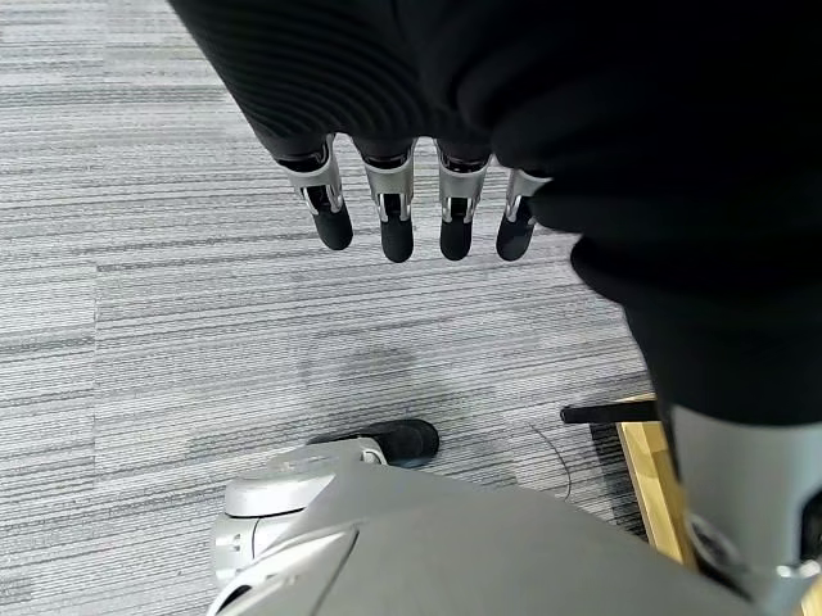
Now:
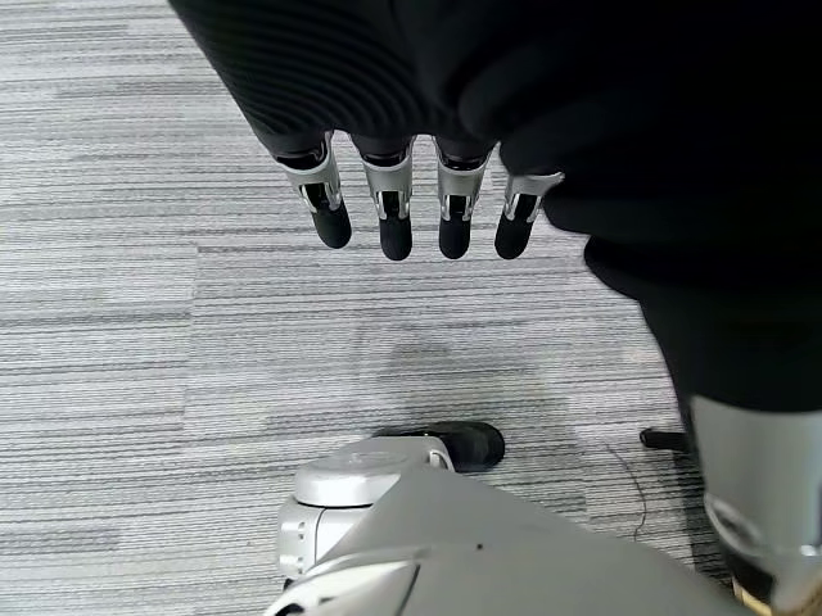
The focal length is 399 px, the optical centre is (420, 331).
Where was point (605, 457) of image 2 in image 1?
[531, 437]
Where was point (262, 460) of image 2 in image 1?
[187, 485]
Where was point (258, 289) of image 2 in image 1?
[169, 306]
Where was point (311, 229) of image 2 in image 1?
[225, 239]
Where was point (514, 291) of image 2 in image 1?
[438, 290]
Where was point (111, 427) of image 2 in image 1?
[11, 469]
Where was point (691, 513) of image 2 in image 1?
[610, 479]
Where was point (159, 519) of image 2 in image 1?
[76, 560]
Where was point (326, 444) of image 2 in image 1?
[257, 460]
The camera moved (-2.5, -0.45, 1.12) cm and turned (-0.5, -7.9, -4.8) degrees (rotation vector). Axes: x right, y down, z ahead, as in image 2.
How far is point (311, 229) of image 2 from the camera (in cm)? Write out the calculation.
Same point in image 1: (225, 239)
Lens distortion: small
Without the rotation = (225, 239) rotated by (0.5, 7.9, 4.8) degrees = (297, 227)
Disparity in x = 297 - 311 = -14 px
Pixels from centre = 297 - 420 = -123 px
Depth = (focal length × move right - pixels from centre × move ahead) / disparity = (399 × (-2.5) - (-123) × 1.12) / (-14) = (-997.5 - (-137.76)) / (-14) = -859.74 / (-14) = 61.4 cm
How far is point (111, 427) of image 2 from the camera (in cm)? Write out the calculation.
Same point in image 1: (11, 469)
Lens distortion: small
Without the rotation = (11, 469) rotated by (0.5, 7.9, 4.8) degrees = (103, 421)
Disparity in x = 103 - 111 = -8 px, too small to triangulate
Depth by eye ≈ 53.1 cm
